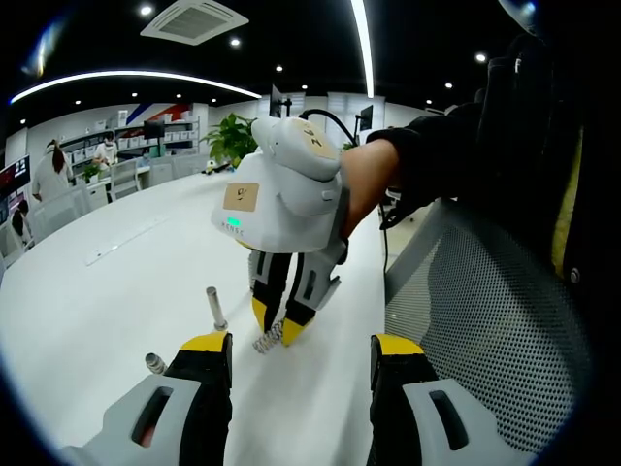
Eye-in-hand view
Q1. Give the depth of the point at <390, 119> relative to the camera.
A1. about 4302 millimeters

Q2. Give the depth of the point at <458, 285> relative to the camera.
A2. about 179 millimeters

Q3. Give the depth of the point at <215, 365> relative to the camera.
A3. about 70 millimeters

Q4. Give the depth of the point at <377, 306> relative to the camera.
A4. about 268 millimeters

Q5. Give the depth of the point at <263, 100> relative to the camera.
A5. about 5033 millimeters

Q6. Give the depth of the point at <206, 222> relative to the camera.
A6. about 489 millimeters

